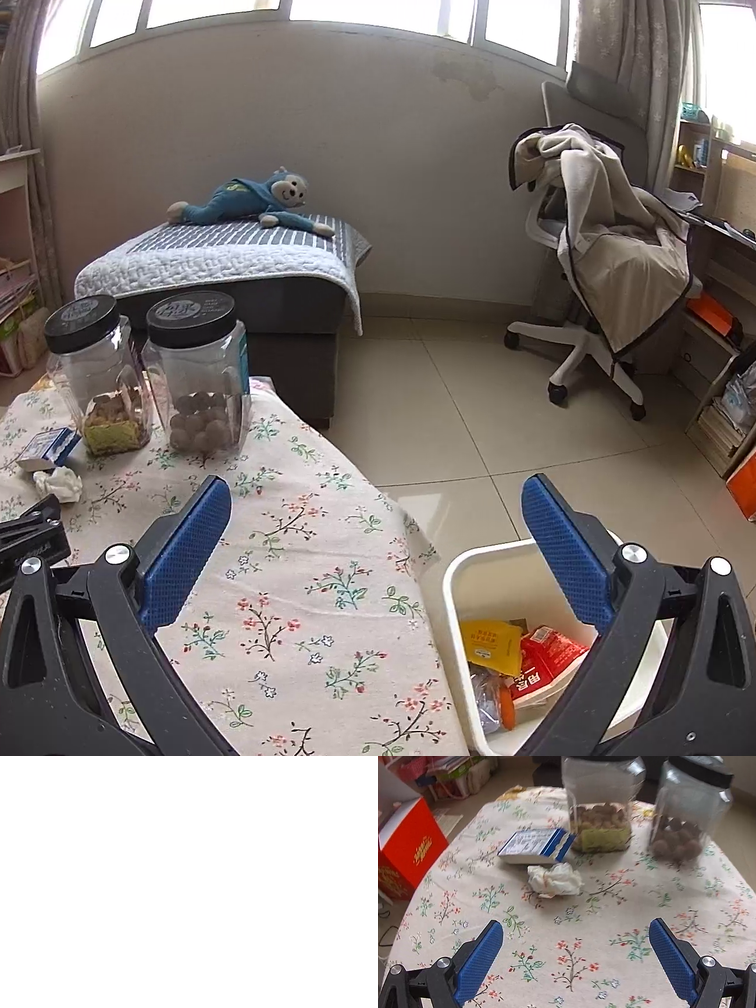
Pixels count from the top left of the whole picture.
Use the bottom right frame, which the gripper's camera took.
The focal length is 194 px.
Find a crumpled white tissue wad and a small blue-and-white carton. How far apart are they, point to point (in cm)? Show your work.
Crumpled white tissue wad: pixel (556, 880), depth ≈ 22.1 cm
Small blue-and-white carton: pixel (534, 846), depth ≈ 24.9 cm
Gap across the image ≈ 5.3 cm
Depth gap = 24.9 - 22.1 = 2.8 cm
Straight-line distance = √(gap across the image² + depth gap²) = √(5.3² + 2.8²) = 6.0 cm
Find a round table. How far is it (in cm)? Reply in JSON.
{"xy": [580, 976], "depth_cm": 18.4}
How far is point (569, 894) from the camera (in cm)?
23.0
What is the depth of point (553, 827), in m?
0.317
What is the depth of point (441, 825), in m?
0.808
